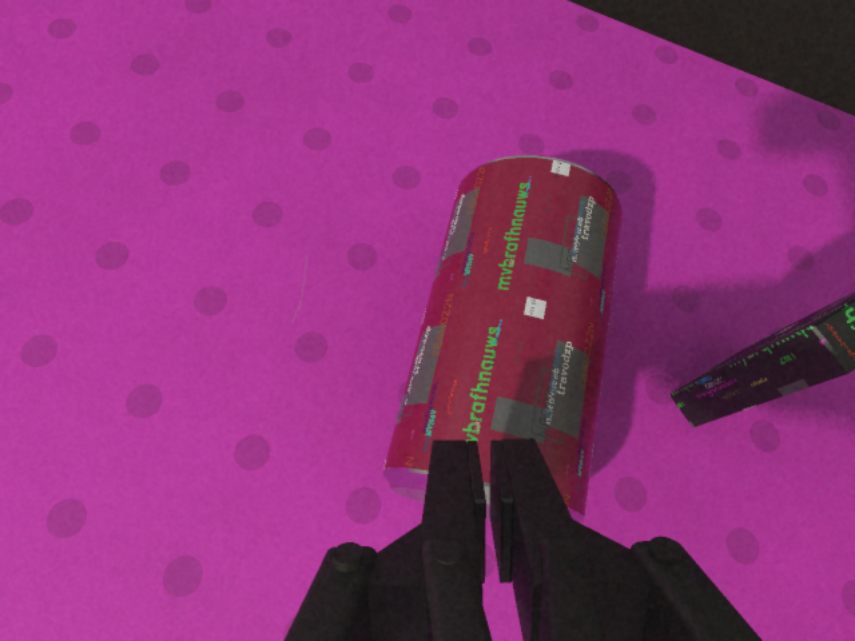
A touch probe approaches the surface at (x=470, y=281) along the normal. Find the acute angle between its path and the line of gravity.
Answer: Around 40°.
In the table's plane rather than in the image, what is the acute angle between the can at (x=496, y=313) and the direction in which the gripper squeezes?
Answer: Around 75°.
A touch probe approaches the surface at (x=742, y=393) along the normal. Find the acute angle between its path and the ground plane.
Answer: Around 0°.
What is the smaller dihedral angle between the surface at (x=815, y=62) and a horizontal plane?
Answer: Around 90°.
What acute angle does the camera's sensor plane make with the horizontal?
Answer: Around 22°.
